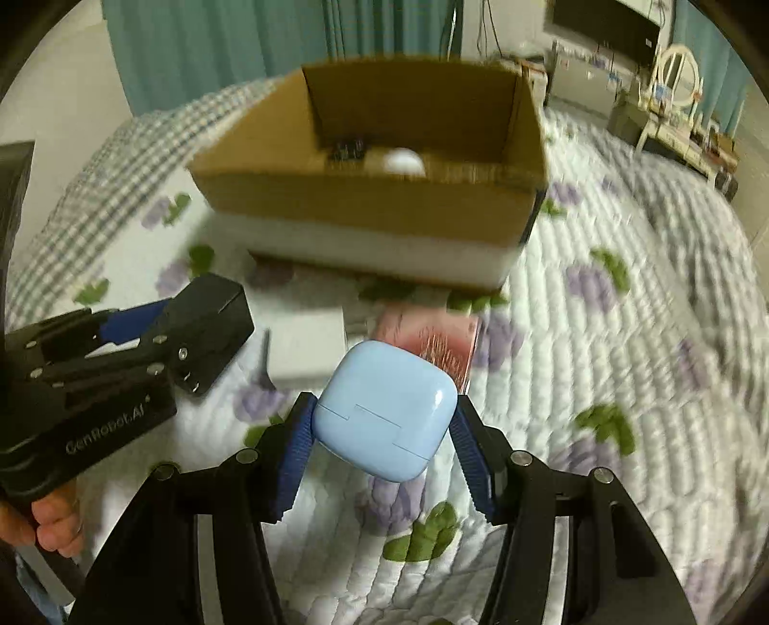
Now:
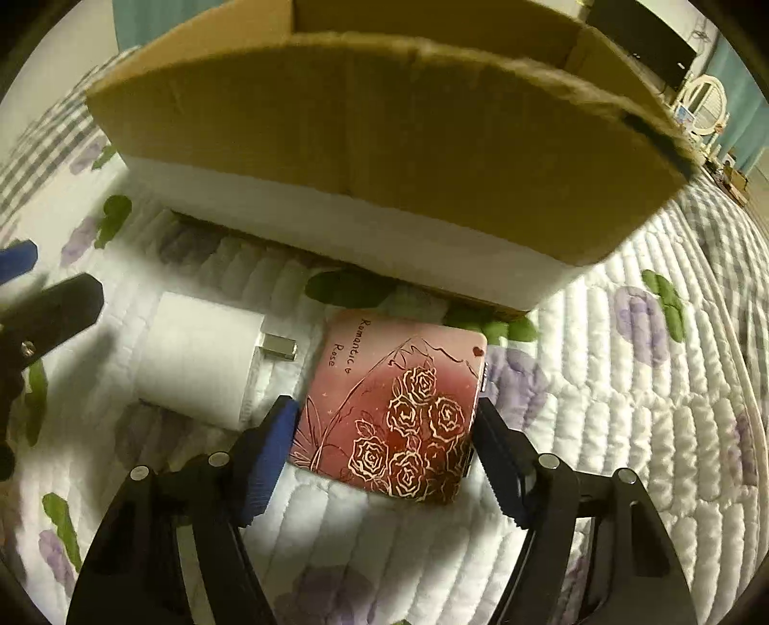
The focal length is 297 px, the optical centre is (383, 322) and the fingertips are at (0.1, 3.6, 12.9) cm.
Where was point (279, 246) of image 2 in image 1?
[334, 272]
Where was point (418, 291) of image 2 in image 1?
[429, 287]
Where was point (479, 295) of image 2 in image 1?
[463, 280]
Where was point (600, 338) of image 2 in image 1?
[557, 298]
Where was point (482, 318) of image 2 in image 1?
[473, 295]
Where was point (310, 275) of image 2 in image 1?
[357, 287]
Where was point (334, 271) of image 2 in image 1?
[373, 283]
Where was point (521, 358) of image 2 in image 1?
[501, 316]
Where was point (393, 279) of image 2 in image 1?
[410, 281]
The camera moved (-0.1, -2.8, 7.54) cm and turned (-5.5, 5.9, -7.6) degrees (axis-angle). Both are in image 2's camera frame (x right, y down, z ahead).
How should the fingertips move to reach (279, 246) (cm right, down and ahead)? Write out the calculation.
Same point in image 1: (334, 272)
Lens distortion: too large to triangulate
Estimated depth ≈ 13.6 cm
Right of the camera ≈ -5.1 cm
Down from the camera ≈ -3.8 cm
From the fingertips = (right, down, depth) - fingertips = (-5.1, -3.8, 13.6) - (0.1, 3.6, 12.9) = (-5.2, -7.4, 0.7) cm
Between the fingers? no
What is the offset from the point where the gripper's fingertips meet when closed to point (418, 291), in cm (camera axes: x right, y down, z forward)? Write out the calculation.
Same point in image 1: (429, 287)
Lens distortion: small
Corrected for the turn = (429, 287) rotated by (5.5, -5.9, 7.6) degrees = (405, 263)
Parallax in y = 263 - 291 = -28 px
Pixels from centre = 263 - 322 = -59 px
Depth = (focal length * move down - pixels from centre * move ahead) / parallax = (297 * (-2.8) - (-59) * 7.54) / (-28) = (-831.6 - (-444.86)) / (-28) = -386.74 / (-28) = 13.8 cm
Right of the camera = (x - centre x) * depth / focal length = (418 - 383) * 13.8 / 297 = 1.6 cm
Down from the camera = (y - centre y) * depth / focal length = (291 - 322) * 13.8 / 297 = -1.4 cm
From the fingertips = (right, down, depth) - fingertips = (1.6, -1.4, 13.8) - (0.1, 3.6, 12.9) = (1.5, -5.0, 0.9) cm
Between the fingers? no
